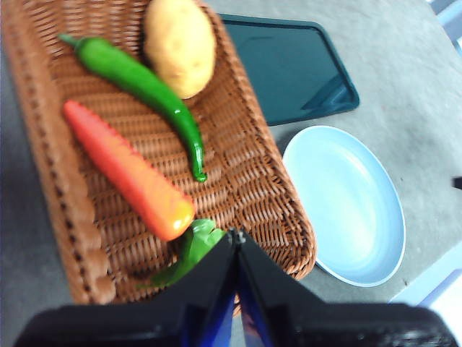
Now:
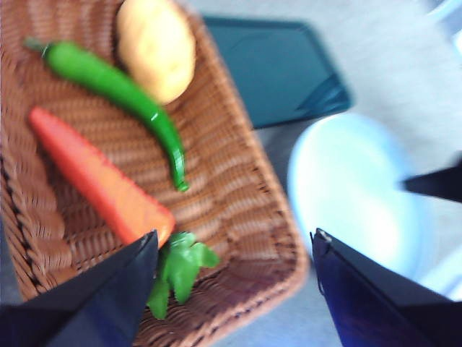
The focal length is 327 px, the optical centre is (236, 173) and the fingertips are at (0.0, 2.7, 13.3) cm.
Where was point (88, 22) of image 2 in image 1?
[117, 20]
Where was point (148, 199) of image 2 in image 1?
[173, 187]
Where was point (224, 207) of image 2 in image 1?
[238, 198]
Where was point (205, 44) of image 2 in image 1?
[225, 43]
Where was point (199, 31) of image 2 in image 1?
[220, 30]
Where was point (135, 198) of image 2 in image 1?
[161, 186]
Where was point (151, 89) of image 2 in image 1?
[175, 84]
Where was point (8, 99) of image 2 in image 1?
[45, 90]
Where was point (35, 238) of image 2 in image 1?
[75, 218]
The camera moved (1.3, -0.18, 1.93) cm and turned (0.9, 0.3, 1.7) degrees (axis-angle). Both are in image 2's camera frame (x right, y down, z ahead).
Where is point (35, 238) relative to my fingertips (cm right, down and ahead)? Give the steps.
Same point in image 1: (75, 218)
Lens distortion: small
Without the rotation = (75, 218) rotated by (-0.9, -0.3, -1.7) degrees = (74, 228)
Disparity in x = 74 − 35 = 39 px
Pixels from centre = 74 − 236 = -162 px
Depth = (focal length × move right − pixels from centre × move ahead) / disparity = (327 × 1.3 − (-162) × 1.93) / 39 = (425.1 − (-312.66)) / 39 = 737.76 / 39 = 18.9 cm
Right of the camera = (x − centre x) × depth / focal length = (35 − 236) × 18.9 / 327 = -11.6 cm
Down from the camera = (y − centre y) × depth / focal length = (238 − 173) × 18.9 / 327 = 3.8 cm
Offset = (right, down, depth) − fingertips = (-11.6, 3.8, 18.9) − (0.0, 2.7, 13.3) = (-11.6, 1.1, 5.6) cm
Between the fingers? no
